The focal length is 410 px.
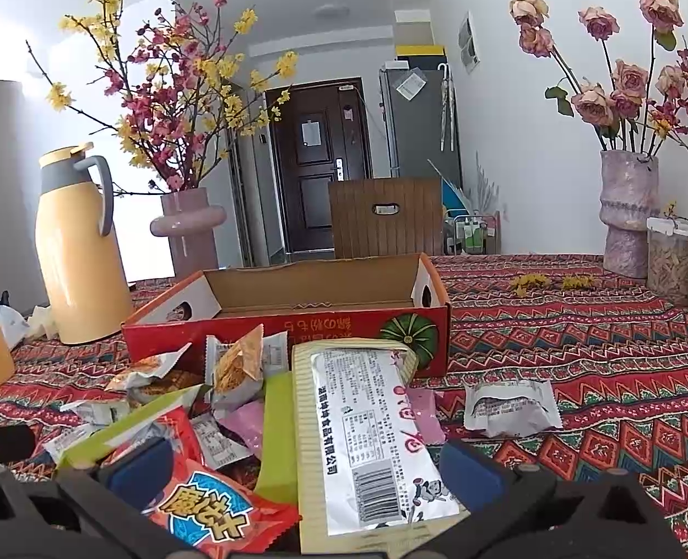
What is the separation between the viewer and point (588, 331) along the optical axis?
432mm

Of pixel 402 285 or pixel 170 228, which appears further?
pixel 170 228

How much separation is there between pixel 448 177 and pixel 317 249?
2.31 metres

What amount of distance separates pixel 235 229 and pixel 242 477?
3603 millimetres

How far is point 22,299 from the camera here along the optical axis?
305.7 centimetres

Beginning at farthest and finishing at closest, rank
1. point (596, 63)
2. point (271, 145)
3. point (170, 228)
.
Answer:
point (271, 145)
point (596, 63)
point (170, 228)

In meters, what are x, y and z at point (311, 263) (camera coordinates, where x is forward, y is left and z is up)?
(0.574, 0.045, 0.022)

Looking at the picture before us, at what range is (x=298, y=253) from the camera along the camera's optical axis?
491.8cm

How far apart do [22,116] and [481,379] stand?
4.20 metres

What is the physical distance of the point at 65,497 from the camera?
0.06 meters

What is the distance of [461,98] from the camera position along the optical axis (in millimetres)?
2691

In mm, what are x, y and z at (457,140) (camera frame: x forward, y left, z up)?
(3031, -897, 1112)

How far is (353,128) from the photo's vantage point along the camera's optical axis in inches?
186.90

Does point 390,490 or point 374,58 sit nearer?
point 390,490

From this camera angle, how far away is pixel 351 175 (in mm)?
4895

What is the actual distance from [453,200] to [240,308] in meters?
2.18

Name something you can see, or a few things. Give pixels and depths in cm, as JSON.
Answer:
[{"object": "dark door", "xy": [320, 166], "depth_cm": 490.8}]

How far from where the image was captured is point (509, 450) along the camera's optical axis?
0.25 meters
